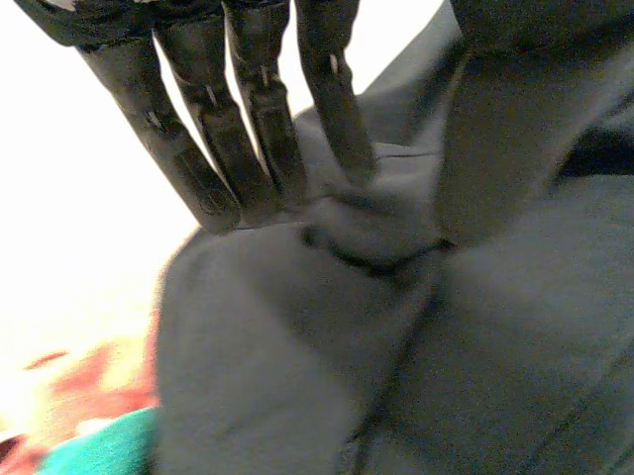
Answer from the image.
<question>For this image, determine the depth of the surface at (x=143, y=253).</question>
<answer>542 mm</answer>
<question>Tell me how far into the scene the surface at (x=3, y=313) sits, measured from the camera.</question>
<answer>473 mm</answer>
<question>Range to the surface at (x=116, y=393)?</question>
<answer>342 mm</answer>
